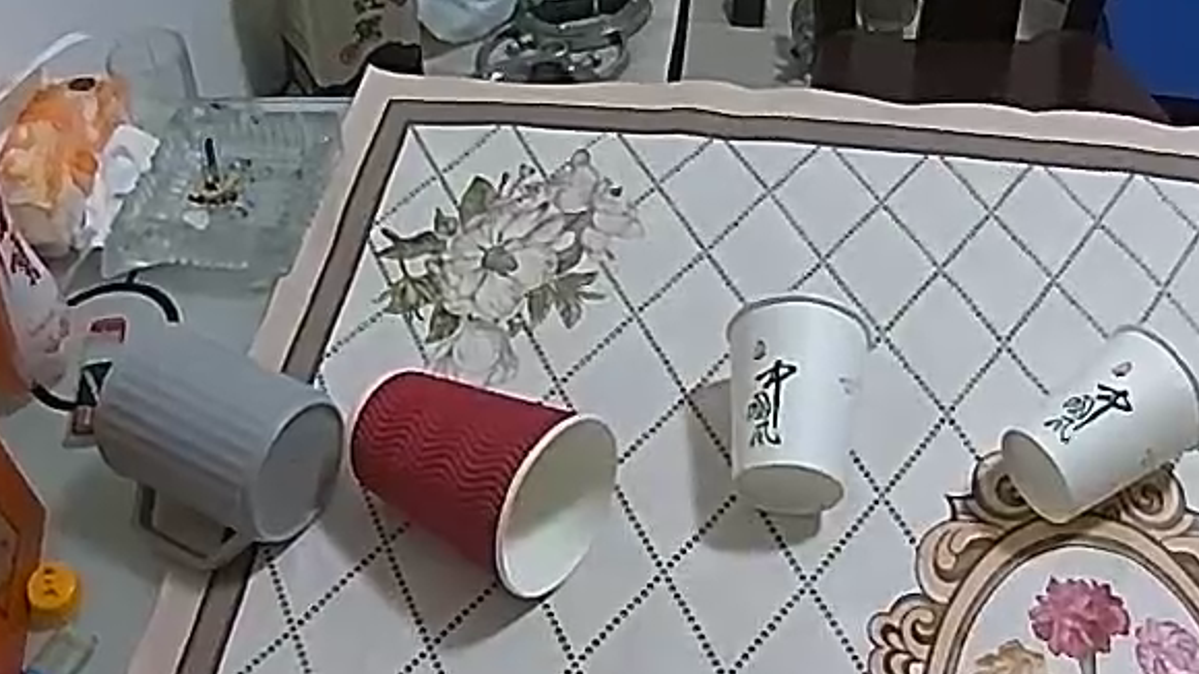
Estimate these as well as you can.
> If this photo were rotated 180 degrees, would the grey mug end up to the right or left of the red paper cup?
right
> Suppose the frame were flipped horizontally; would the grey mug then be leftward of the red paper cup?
no
